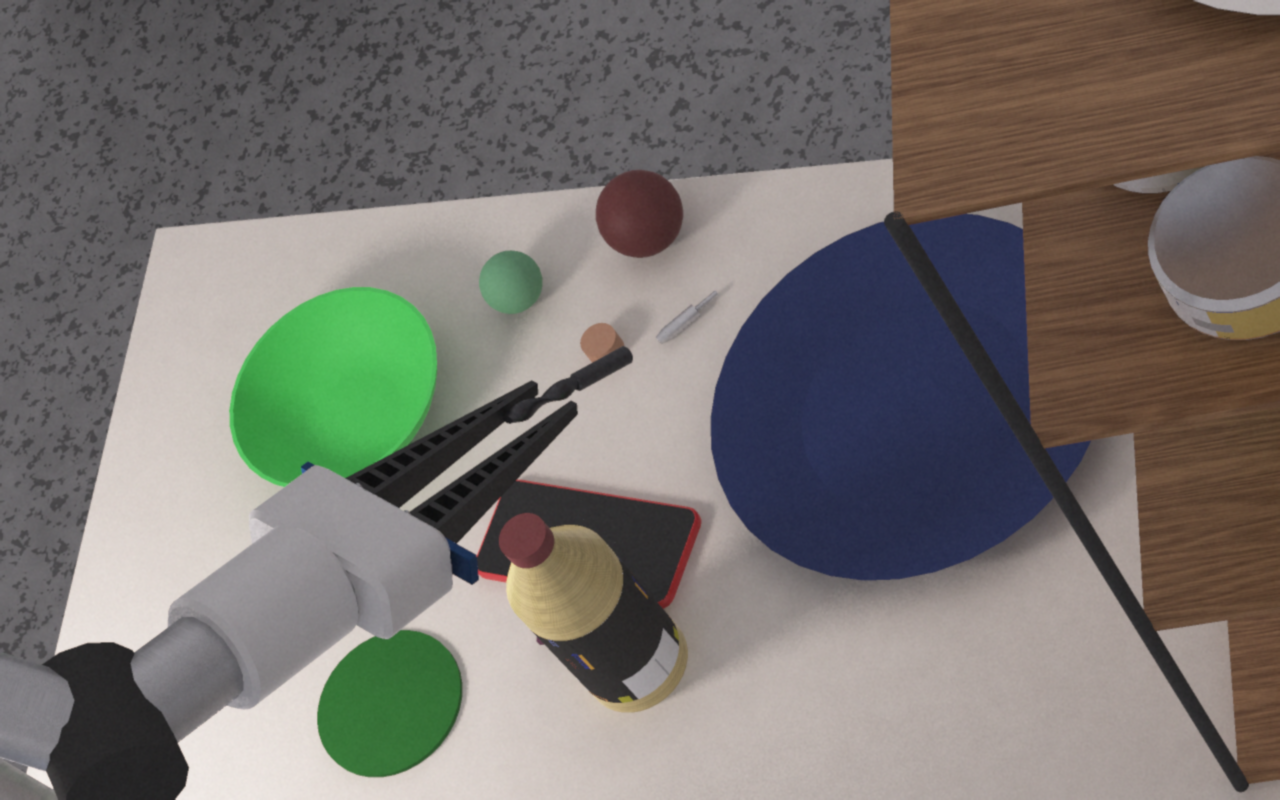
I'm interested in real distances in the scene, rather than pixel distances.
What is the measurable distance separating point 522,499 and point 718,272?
0.658 feet

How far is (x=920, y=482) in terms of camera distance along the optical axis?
2.151 meters

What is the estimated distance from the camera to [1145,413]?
1.629 metres

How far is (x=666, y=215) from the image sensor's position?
2.284 metres

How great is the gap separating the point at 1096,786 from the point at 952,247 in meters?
0.386

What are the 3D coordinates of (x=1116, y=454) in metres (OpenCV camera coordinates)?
(0.290, 0.033, 2.112)

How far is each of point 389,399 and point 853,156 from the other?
3.378 ft

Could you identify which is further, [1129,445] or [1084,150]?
[1129,445]

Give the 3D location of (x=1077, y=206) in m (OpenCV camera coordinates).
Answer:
(0.215, -0.095, 1.700)

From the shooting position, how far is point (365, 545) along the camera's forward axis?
5.638 feet

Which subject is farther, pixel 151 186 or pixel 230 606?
pixel 151 186

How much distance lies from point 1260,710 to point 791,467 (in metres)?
0.356

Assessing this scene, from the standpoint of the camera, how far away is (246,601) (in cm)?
167.7

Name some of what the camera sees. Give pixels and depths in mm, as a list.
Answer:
- cap [600,341]: 2285 mm
- plug [683,320]: 2276 mm

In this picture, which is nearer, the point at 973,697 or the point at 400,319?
the point at 973,697

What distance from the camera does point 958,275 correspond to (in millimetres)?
2209

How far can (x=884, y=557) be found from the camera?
2.120 meters

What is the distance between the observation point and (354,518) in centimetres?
173.5
